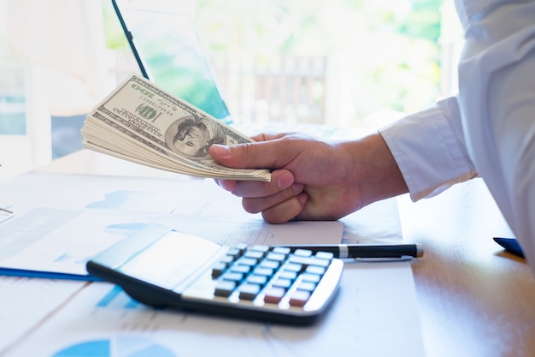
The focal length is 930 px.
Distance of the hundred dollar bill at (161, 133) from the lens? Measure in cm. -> 78.0 cm.
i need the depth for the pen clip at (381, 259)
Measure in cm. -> 67.3 cm.
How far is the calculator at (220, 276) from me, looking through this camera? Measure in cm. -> 59.4 cm.
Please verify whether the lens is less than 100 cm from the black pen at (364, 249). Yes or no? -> Yes.
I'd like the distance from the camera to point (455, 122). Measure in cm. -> 81.6 cm.
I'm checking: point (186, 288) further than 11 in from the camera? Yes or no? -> Yes.
